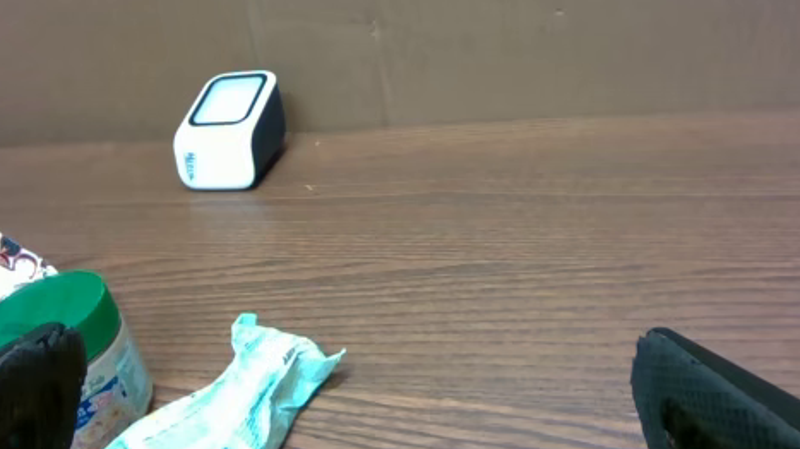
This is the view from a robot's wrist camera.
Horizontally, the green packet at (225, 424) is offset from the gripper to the left.
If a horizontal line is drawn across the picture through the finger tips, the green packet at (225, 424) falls below it.
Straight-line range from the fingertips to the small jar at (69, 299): 265 mm.
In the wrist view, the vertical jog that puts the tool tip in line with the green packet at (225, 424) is 168 mm down.
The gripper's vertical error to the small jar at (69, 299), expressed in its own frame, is 126 mm down.
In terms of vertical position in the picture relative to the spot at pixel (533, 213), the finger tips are further down.
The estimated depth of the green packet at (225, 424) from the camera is 276 mm.
